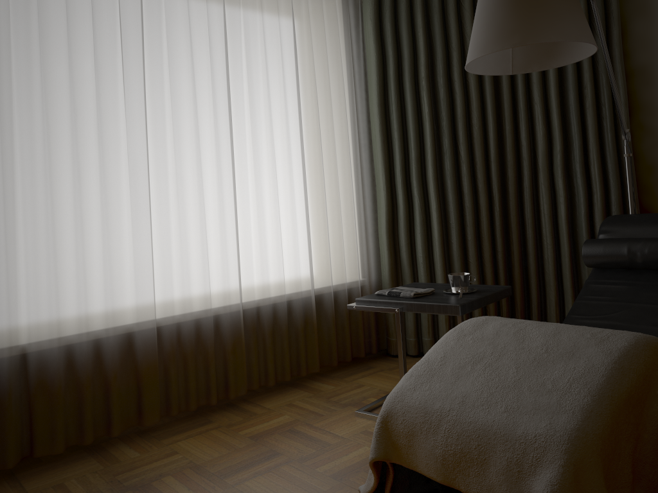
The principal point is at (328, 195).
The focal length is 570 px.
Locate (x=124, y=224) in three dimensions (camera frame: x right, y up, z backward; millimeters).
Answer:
(-904, -128, -2515)

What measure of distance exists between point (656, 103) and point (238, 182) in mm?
2532

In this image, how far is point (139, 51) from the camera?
256 centimetres

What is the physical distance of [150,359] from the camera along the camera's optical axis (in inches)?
98.3

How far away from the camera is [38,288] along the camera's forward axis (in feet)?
7.37

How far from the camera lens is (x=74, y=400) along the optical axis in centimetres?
232

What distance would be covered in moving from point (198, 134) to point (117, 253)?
0.67m

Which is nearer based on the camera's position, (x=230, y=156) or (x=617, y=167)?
(x=230, y=156)

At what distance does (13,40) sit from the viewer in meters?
2.26

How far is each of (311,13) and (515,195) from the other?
64.1 inches

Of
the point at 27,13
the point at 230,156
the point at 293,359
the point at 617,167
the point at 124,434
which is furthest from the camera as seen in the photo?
the point at 617,167

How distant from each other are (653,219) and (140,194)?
7.53 feet

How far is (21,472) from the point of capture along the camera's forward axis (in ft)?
7.14

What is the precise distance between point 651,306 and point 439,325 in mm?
1309

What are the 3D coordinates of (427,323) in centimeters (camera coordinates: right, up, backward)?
(58, -76, -336)

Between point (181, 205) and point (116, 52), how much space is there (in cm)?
74

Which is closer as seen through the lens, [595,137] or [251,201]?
[251,201]

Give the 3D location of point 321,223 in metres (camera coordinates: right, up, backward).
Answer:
(-0.04, -0.16, -3.22)

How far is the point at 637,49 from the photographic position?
3.48 m

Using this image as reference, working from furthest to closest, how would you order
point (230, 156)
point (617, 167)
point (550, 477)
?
point (617, 167), point (230, 156), point (550, 477)

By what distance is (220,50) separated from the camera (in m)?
2.86

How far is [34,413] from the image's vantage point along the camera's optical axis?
2212mm
